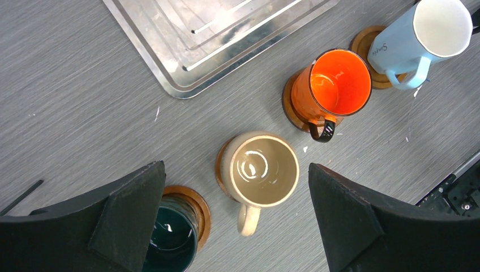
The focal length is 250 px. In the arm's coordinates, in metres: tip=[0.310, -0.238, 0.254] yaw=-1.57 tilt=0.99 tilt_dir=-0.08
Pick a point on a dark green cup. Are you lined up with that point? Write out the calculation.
Dark green cup: at (174, 240)
Where the gripper would land, going straight down: (222, 166)
Offset right in the picture ≈ -0.067 m
Offset up in the picture ≈ -0.107 m
Picture right, in the arm's axes = (cos(yaw), sin(yaw)) = (cos(-1.57), sin(-1.57)) = (0.001, -1.000)
Picture up, in the arm's axes = (-sin(yaw), cos(yaw)) = (1.000, 0.001)
Move = offset right * picture right + offset up * picture up = -0.067 * (0.001, -1.000) + (-0.107) * (1.000, 0.001) = (-0.107, 0.067) m
Goal = tip + move = (0.310, -0.238) + (-0.107, 0.067) = (0.203, -0.171) m
Distance to move = sqrt((-0.107)^2 + 0.067^2) = 0.126 m
Lined up (within 0.02 m)? 0.126 >= 0.02, so no
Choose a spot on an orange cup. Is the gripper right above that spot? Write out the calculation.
Orange cup: at (332, 85)
Where the gripper would land, going straight down: (222, 166)
Offset right in the picture ≈ 0.180 m
Offset up in the picture ≈ 0.131 m
Picture right, in the arm's axes = (cos(yaw), sin(yaw)) = (cos(-1.57), sin(-1.57)) = (0.001, -1.000)
Picture up, in the arm's axes = (-sin(yaw), cos(yaw)) = (1.000, 0.001)
Move = offset right * picture right + offset up * picture up = 0.180 * (0.001, -1.000) + 0.131 * (1.000, 0.001) = (0.131, -0.180) m
Goal = tip + move = (0.310, -0.238) + (0.131, -0.180) = (0.441, -0.418) m
Distance to move = sqrt(0.131^2 + (-0.180)^2) = 0.223 m
Lined up (within 0.02 m)? 0.223 >= 0.02, so no
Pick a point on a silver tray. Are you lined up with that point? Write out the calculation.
Silver tray: at (195, 38)
Where the gripper would land, going straight down: (222, 166)
Offset right in the picture ≈ -0.042 m
Offset up in the picture ≈ 0.204 m
Picture right, in the arm's axes = (cos(yaw), sin(yaw)) = (cos(-1.57), sin(-1.57)) = (0.001, -1.000)
Picture up, in the arm's axes = (-sin(yaw), cos(yaw)) = (1.000, 0.001)
Move = offset right * picture right + offset up * picture up = -0.042 * (0.001, -1.000) + 0.204 * (1.000, 0.001) = (0.204, 0.042) m
Goal = tip + move = (0.310, -0.238) + (0.204, 0.042) = (0.514, -0.196) m
Distance to move = sqrt(0.204^2 + 0.042^2) = 0.208 m
Lined up (within 0.02 m)? 0.208 >= 0.02, so no
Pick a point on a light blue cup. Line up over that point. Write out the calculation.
Light blue cup: at (427, 37)
Where the gripper would land, going straight down: (222, 166)
Offset right in the picture ≈ 0.253 m
Offset up in the picture ≈ 0.161 m
Picture right, in the arm's axes = (cos(yaw), sin(yaw)) = (cos(-1.57), sin(-1.57)) = (0.001, -1.000)
Picture up, in the arm's axes = (-sin(yaw), cos(yaw)) = (1.000, 0.001)
Move = offset right * picture right + offset up * picture up = 0.253 * (0.001, -1.000) + 0.161 * (1.000, 0.001) = (0.161, -0.253) m
Goal = tip + move = (0.310, -0.238) + (0.161, -0.253) = (0.471, -0.491) m
Distance to move = sqrt(0.161^2 + (-0.253)^2) = 0.300 m
Lined up before the move (within 0.02 m)? 0.300 >= 0.02, so no
